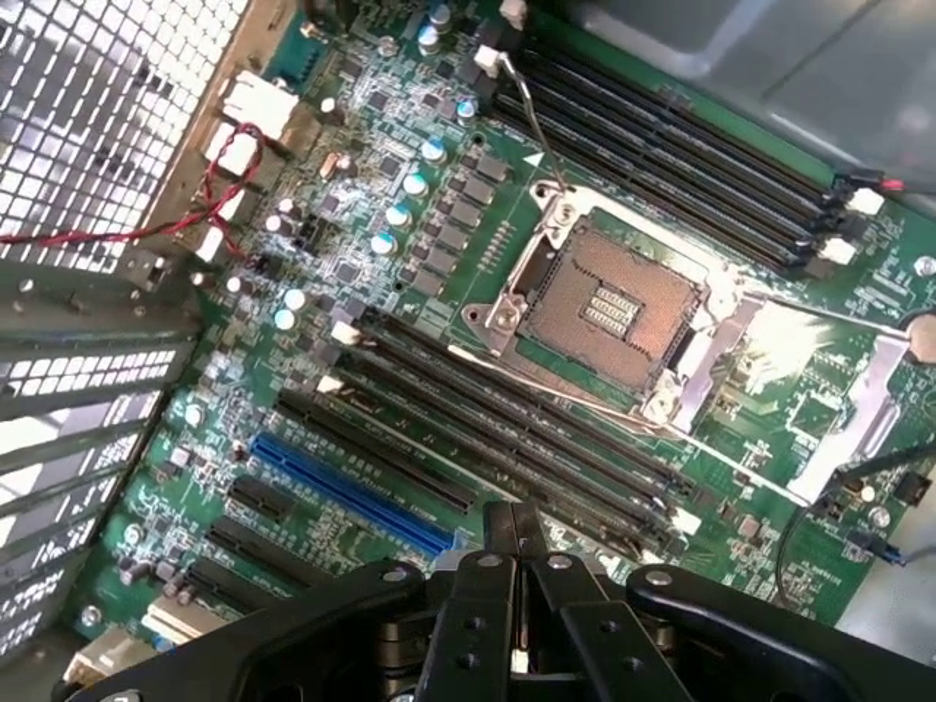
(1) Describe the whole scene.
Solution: A green circuit board sits inside a metal computer case, with an empty processor socket flanked by banks of long black slots. A blue slot and several darker ones are at the lower left, and perforated metal runs along the left side. A black gripper reaches in from the bottom of the view.
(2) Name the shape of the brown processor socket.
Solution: Roughly square
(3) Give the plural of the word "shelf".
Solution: Shelves
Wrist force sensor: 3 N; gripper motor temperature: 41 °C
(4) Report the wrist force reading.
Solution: The wrist force sensor reads 3 N.
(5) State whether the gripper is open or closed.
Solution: The gripper is closed, with its fingertips together.
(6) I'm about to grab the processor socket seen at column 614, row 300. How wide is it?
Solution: approximately 59 millimeters
